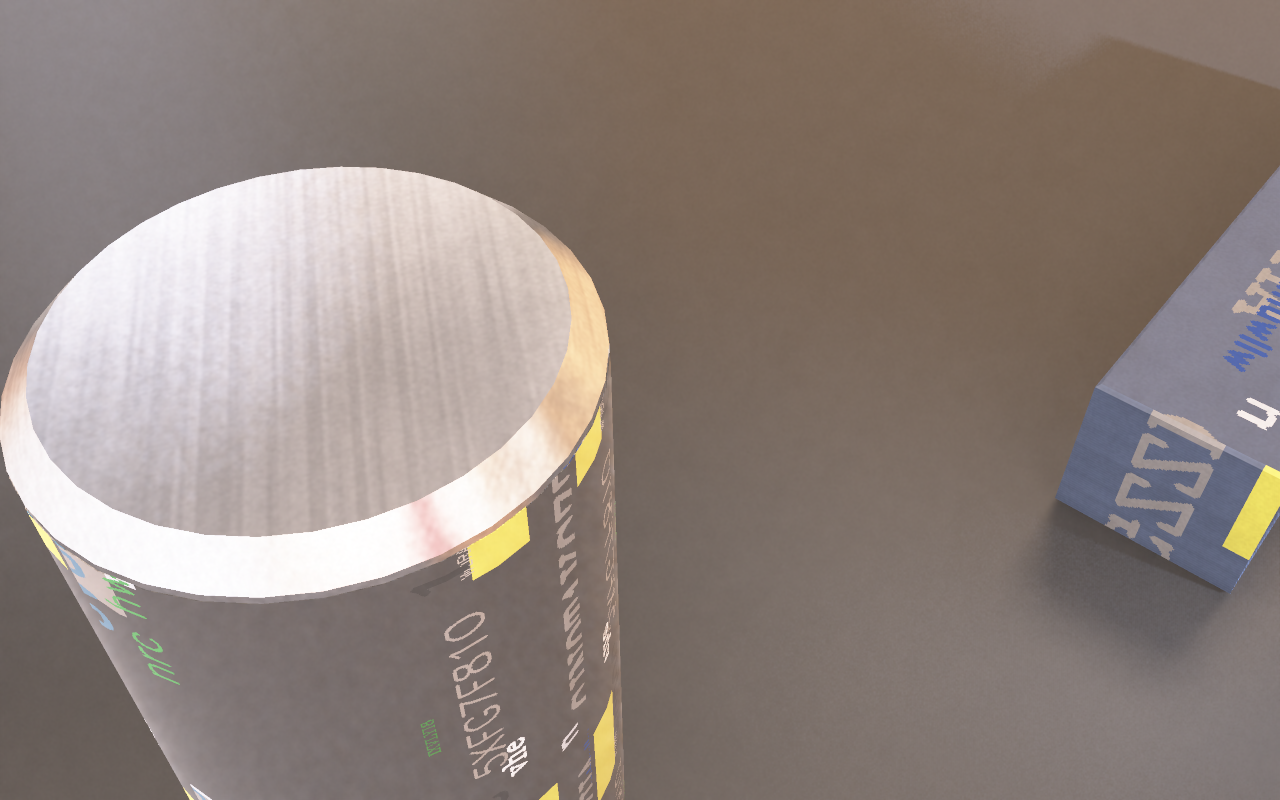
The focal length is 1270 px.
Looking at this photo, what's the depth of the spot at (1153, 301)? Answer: 32.2 centimetres
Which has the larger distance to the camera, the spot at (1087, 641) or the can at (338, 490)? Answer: the spot at (1087, 641)
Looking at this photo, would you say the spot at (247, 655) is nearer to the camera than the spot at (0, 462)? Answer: yes
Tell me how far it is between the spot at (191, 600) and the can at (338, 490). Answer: 1.7 centimetres
